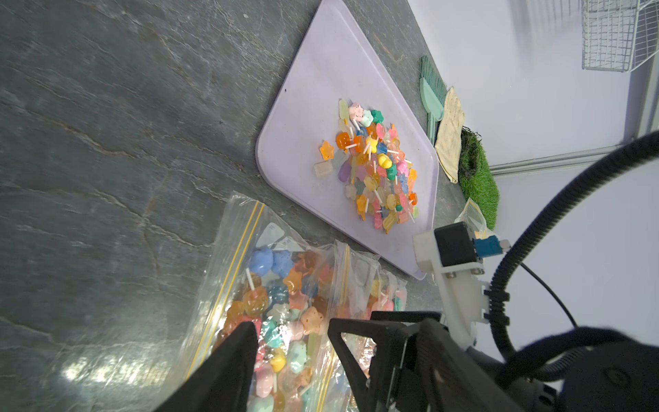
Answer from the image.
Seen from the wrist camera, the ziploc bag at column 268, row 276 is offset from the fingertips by 5.5cm to the left.
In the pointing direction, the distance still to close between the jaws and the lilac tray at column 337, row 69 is 28.9cm.
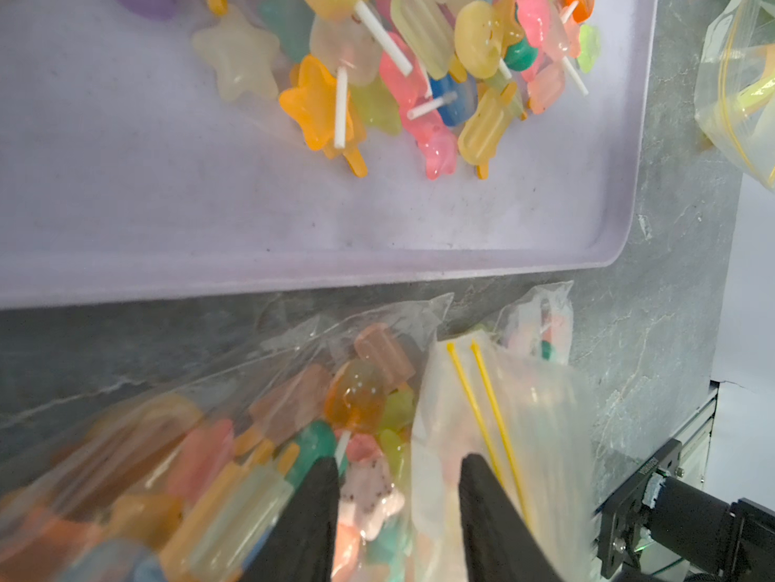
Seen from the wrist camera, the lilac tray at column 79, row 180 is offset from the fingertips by 6.8cm to the left.
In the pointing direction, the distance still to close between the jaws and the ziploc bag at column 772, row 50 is 26.4cm.
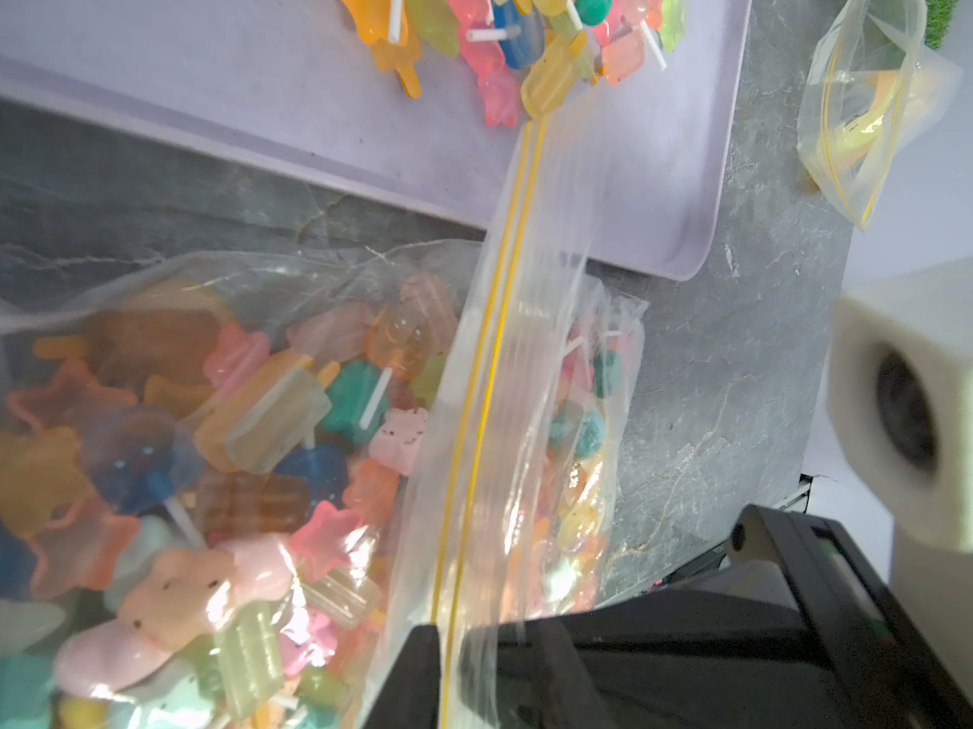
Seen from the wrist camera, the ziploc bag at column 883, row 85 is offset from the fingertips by 28.3cm to the right.
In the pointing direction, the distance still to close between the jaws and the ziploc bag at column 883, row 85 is 30.7cm.
